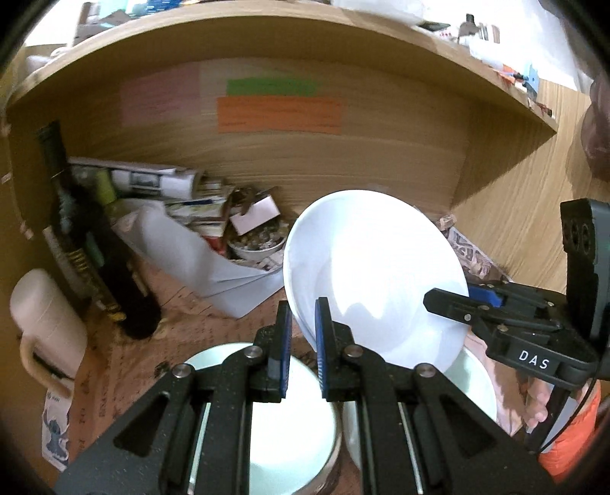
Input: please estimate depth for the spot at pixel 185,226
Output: The camera is 28.6 cm from the spot at pixel 185,226.
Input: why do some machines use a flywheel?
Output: A flywheel stores rotational energy and smooths out changes in speed.
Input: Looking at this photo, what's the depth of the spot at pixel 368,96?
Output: 33.3 cm, roughly.
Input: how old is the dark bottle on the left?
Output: Can't tell its age from the photo.
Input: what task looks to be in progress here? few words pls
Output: handling and placing dishes
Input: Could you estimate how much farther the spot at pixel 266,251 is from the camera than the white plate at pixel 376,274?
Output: The spot at pixel 266,251 sits 17.9 cm further back.
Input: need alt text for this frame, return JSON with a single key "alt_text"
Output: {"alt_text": "Wrist-camera view of black grippers and pale round dishes in front of a wooden shelf unit with a dark bottle, papers and a mug"}
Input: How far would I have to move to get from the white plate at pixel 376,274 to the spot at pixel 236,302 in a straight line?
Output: About 20.6 cm, straight-line.
